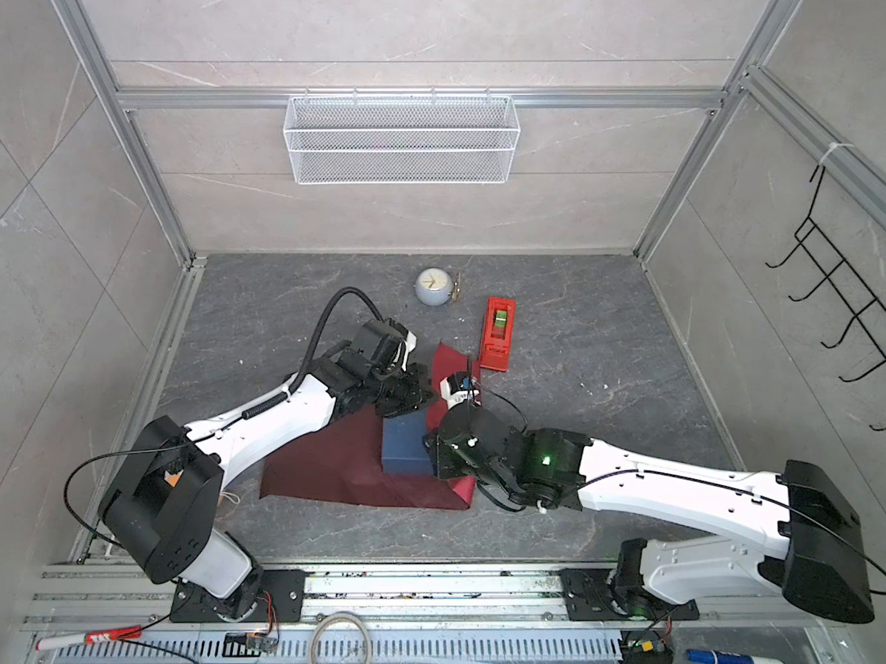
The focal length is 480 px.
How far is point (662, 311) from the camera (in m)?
1.180
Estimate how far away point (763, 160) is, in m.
0.879
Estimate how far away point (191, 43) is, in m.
0.864
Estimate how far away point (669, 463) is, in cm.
49.2
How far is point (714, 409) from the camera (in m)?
1.011
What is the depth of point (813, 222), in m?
0.770
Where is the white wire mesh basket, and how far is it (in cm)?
(321, 147), 95.2 cm
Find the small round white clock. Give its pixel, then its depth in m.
(431, 288), 1.110 m
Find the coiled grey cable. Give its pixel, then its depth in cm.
(313, 650), 70.8 cm
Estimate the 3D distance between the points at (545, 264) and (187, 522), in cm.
100.6
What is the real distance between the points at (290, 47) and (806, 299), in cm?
97.8
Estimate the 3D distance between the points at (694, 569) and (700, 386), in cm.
59.3
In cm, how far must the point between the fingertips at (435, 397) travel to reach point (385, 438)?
11.6
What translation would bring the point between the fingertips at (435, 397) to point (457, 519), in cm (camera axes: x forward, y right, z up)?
-0.6, 3.7, -20.9
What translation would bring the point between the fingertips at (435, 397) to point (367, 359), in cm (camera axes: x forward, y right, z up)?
-17.0, -11.0, 8.8
